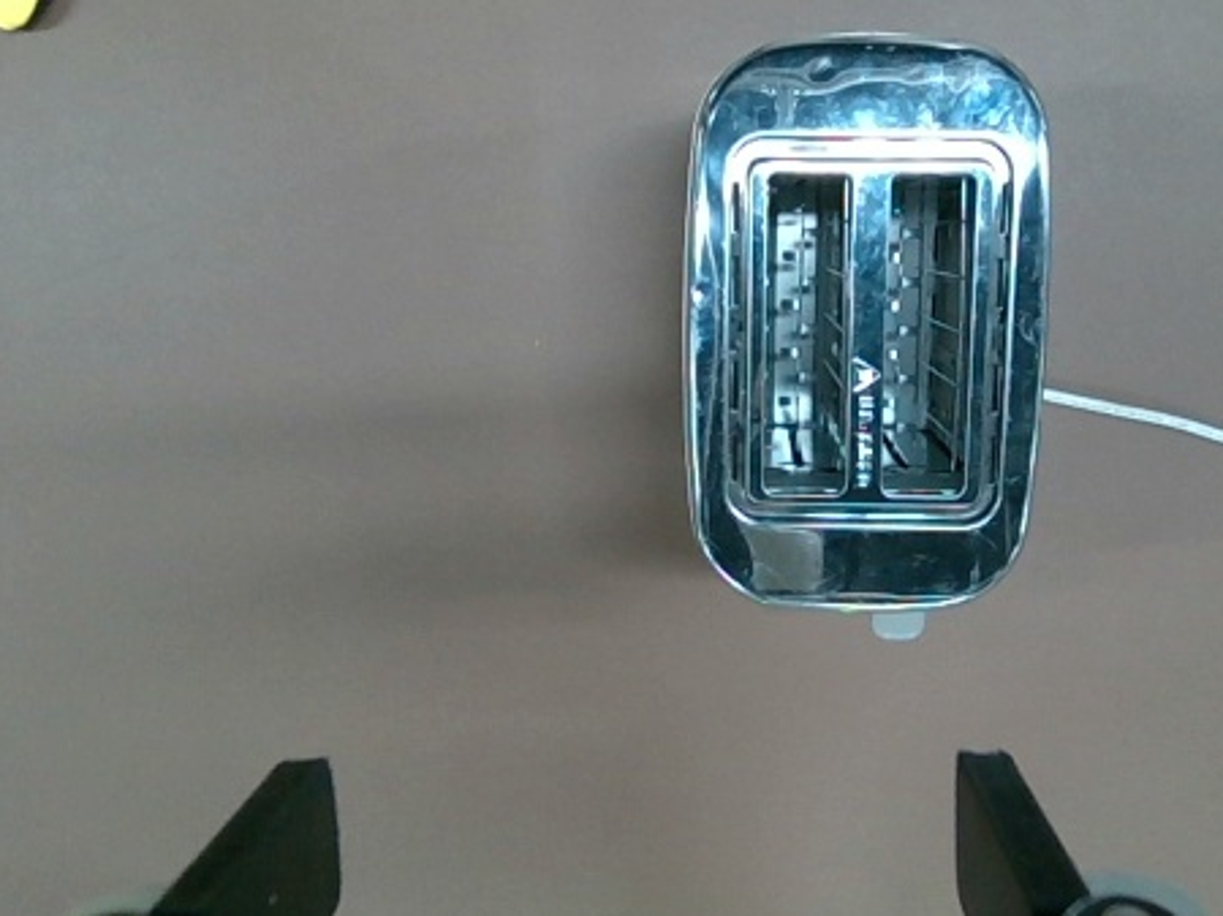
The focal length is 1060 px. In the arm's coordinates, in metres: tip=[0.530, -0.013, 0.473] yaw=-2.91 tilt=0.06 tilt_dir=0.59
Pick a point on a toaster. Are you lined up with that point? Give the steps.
Toaster: pixel (871, 368)
Spot straight below the gripper: (723, 433)
Gap right in the image ≈ 0.064 m
Gap up in the image ≈ 0.027 m
Image right, in the arm's axes = (cos(yaw), sin(yaw)) = (cos(-2.91), sin(-2.91)) = (-0.973, -0.230)
Image up, in the arm's axes = (-sin(yaw), cos(yaw)) = (0.230, -0.973)
Move = gap right × image right + gap up × image up = 0.064 × (-0.973, -0.230) + 0.027 × (0.230, -0.973) = (-0.056, -0.041) m
Target = tip + move = (0.530, -0.013) + (-0.056, -0.041) = (0.474, -0.054) m
Distance to move = √((-0.056)² + (-0.041)²) = 0.069 m
Lined up (within 0.02 m)? 0.069 ≥ 0.02, so no
